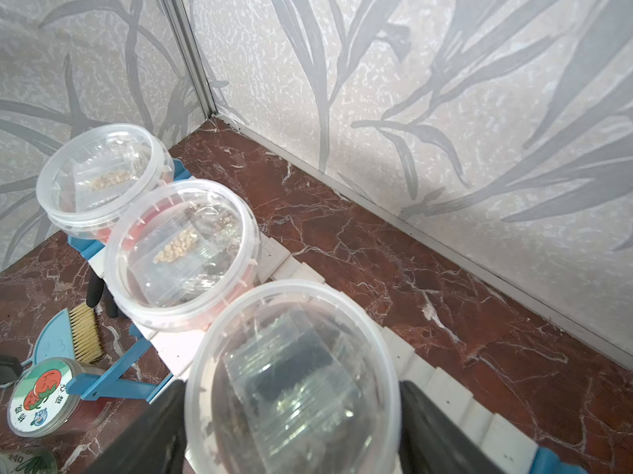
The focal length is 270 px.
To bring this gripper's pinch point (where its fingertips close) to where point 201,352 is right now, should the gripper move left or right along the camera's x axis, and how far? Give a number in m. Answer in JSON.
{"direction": "left", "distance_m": 0.028}

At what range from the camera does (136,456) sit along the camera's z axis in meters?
0.060

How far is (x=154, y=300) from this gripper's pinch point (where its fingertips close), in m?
0.065

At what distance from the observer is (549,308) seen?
46.4 centimetres

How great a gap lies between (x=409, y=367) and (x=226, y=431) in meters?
0.112

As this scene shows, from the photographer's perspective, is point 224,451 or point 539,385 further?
point 539,385

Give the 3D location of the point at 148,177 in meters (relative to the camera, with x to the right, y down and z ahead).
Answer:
(-0.090, -0.029, 0.134)

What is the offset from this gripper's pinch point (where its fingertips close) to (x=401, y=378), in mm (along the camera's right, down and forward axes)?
(55, 21, 57)

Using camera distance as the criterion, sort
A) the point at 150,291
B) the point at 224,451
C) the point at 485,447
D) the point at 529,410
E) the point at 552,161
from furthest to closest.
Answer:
the point at 529,410
the point at 552,161
the point at 485,447
the point at 150,291
the point at 224,451

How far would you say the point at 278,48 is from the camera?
0.480 m

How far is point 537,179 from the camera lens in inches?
14.63

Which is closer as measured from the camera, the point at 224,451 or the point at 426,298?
the point at 224,451

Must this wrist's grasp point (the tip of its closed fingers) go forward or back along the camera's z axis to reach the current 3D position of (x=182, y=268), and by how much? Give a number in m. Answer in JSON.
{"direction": "forward", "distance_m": 0.019}

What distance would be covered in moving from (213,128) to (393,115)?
0.471 m

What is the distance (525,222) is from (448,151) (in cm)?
14.6

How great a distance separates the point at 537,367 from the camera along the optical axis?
41.7cm

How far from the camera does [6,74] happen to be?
15.94 inches

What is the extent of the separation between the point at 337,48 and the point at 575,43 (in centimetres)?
27.1

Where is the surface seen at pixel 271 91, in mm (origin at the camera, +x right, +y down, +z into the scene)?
(-100, -288, 563)

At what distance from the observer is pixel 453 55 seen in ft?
1.104

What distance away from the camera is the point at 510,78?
320 millimetres

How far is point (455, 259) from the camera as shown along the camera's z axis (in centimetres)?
50.1

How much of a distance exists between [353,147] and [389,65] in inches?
6.12

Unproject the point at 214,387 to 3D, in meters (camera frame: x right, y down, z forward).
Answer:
(-0.032, 0.044, 0.080)

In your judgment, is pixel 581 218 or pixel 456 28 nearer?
pixel 456 28

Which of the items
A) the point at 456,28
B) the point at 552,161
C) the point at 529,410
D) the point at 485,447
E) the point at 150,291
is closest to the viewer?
the point at 150,291

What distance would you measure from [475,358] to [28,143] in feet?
2.850
